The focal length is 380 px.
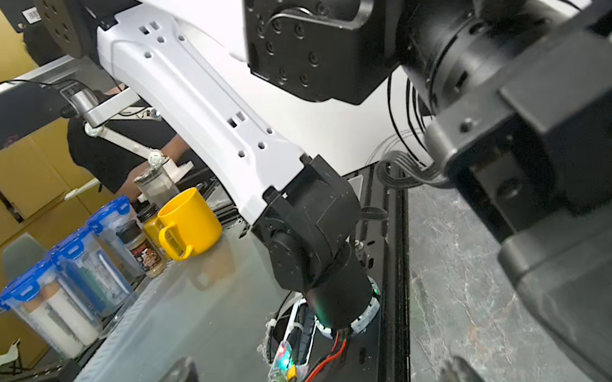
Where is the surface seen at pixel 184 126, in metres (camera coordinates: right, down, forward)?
(-0.100, -0.051, 0.312)

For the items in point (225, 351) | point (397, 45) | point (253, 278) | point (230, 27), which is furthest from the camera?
point (253, 278)

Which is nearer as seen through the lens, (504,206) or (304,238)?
(504,206)

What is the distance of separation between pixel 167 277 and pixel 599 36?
0.744m

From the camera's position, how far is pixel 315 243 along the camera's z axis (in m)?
0.304

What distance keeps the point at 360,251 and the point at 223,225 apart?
43.0cm

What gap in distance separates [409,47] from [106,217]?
73.6 centimetres

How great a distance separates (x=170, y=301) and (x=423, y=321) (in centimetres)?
44.4

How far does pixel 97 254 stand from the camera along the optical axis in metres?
0.712

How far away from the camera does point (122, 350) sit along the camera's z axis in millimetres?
589

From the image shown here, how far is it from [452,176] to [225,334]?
44.6 cm

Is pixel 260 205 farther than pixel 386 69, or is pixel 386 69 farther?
pixel 260 205

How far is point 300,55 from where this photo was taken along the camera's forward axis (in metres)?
0.177

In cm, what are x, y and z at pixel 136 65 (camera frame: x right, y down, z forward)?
(-13.5, -9.5, 30.2)

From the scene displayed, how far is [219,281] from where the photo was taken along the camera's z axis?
0.598 meters

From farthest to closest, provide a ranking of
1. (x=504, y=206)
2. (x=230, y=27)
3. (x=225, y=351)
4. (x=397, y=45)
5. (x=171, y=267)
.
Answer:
(x=171, y=267) > (x=225, y=351) > (x=230, y=27) > (x=397, y=45) > (x=504, y=206)

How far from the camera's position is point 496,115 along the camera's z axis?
75 mm

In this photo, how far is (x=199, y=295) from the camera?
59.6 centimetres

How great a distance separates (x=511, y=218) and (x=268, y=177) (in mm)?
232

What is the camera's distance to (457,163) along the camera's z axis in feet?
0.262

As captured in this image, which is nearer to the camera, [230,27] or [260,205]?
[230,27]

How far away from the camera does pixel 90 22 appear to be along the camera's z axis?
29.6 cm

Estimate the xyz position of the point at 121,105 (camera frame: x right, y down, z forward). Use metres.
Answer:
(-0.352, -0.156, 0.730)
